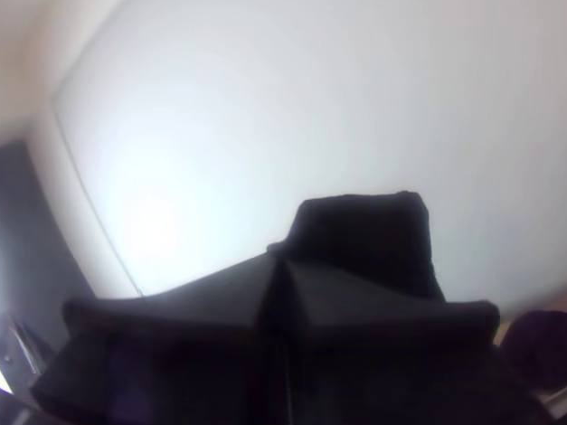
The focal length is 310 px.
**Please tell me the depth of the point at 196,263 as seen from the camera.**
Roughly 103.8 centimeters.

**distance from camera to the point at 269,5?**
Roughly 58.9 centimeters.

**depth of the point at 490,193**
Roughly 57.2 centimeters.

**What's the depth of the point at 291,80 in this frame?**
Roughly 64.9 centimeters.

**What is the distance between the camera and the point at 477,144?**
Roughly 54.6 centimeters.

**am i right that the point at 30,49 is further from camera than the point at 35,205
Yes or no?**
No.

**In the actual world, the point at 477,144 is how far from the point at 291,80?**
Roughly 43.1 centimeters.

